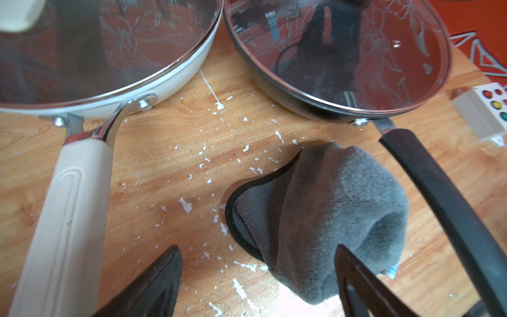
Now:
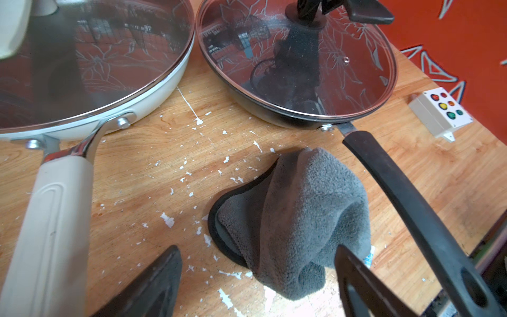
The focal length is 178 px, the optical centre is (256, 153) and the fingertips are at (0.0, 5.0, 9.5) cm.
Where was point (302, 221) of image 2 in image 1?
[331, 227]
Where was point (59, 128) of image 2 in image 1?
[83, 108]
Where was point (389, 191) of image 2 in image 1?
[433, 201]
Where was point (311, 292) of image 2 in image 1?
[330, 297]
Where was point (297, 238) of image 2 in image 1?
[324, 244]
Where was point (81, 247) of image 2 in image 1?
[95, 239]
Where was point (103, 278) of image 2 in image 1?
[123, 256]
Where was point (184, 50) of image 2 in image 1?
[210, 27]
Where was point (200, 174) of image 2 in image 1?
[219, 161]
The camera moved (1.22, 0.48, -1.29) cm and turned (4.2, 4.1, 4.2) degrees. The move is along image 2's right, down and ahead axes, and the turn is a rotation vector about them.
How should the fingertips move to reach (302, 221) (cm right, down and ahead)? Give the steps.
Match in image 1: (331, 227)
Lens distortion: small
With the camera's turn undone = (331, 227) rotated by (-4.2, -4.1, -4.2) degrees = (324, 235)
Shift in x = 324 - 302 = 22 px
Pixels from centre = 324 - 256 = 68 px
Depth = (focal length * move right - pixels from centre * move ahead) / shift = (178 * 1.22 - 68 * (-1.29)) / 22 = (217.16 - (-87.72)) / 22 = 304.88 / 22 = 13.9 cm
Right of the camera ~ 3.6 cm
Down from the camera ~ 5.0 cm
Offset = (right, down, depth) - fingertips = (3.6, 5.0, 13.9) - (0.0, 5.0, 9.5) = (3.6, 0.0, 4.4) cm
Would closing now pinch that exact spot? no
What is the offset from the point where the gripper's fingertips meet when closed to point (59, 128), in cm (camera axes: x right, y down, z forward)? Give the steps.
Match in image 1: (83, 108)
Lens distortion: small
With the camera's turn undone = (83, 108) rotated by (-4.2, -4.1, -4.2) degrees = (56, 133)
Shift in y = 133 - 128 = 5 px, too small to triangulate
Estimated depth ~ 16.2 cm
Right of the camera ~ -18.0 cm
Down from the camera ~ -2.1 cm
Offset = (right, down, depth) - fingertips = (-18.0, -2.1, 16.2) - (0.0, 5.0, 9.5) = (-18.0, -7.1, 6.7) cm
Would closing now pinch that exact spot? no
